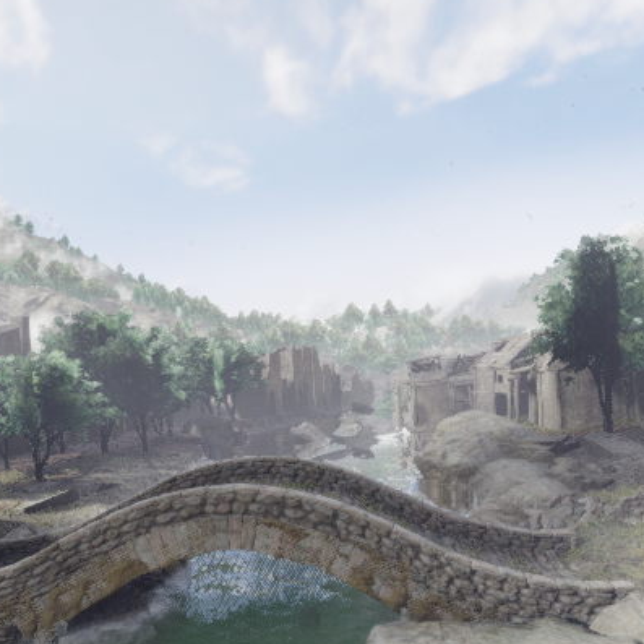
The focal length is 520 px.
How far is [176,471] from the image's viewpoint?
39069 millimetres

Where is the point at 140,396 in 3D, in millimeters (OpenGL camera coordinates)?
(-15947, -6865, -46055)

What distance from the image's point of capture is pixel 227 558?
21533mm

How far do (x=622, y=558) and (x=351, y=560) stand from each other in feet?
27.2

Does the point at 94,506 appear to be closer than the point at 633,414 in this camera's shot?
Yes

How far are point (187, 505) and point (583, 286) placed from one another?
2865 centimetres

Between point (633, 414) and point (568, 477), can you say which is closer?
point (568, 477)

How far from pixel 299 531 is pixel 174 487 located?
6100 millimetres

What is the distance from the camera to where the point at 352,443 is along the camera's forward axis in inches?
2432

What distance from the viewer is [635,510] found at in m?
16.9

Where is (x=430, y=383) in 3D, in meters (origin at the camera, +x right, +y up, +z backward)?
(15.50, -9.14, -72.58)

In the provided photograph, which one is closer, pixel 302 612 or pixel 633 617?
pixel 633 617

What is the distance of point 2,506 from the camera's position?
26.2 m

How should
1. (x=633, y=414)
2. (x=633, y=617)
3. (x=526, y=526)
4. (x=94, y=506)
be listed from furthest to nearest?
(x=633, y=414)
(x=94, y=506)
(x=526, y=526)
(x=633, y=617)

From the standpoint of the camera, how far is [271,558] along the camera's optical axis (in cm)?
2204

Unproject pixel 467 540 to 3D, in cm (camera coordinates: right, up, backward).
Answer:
(476, -719, -1625)

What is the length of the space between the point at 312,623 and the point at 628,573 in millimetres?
9280

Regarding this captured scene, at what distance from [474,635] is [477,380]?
47940 millimetres

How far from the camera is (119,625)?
14243 millimetres

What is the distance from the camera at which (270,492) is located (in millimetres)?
13257

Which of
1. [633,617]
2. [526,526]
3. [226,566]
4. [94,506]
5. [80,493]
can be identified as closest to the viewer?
[633,617]

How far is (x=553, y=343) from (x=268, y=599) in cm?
2261

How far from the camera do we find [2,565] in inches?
675
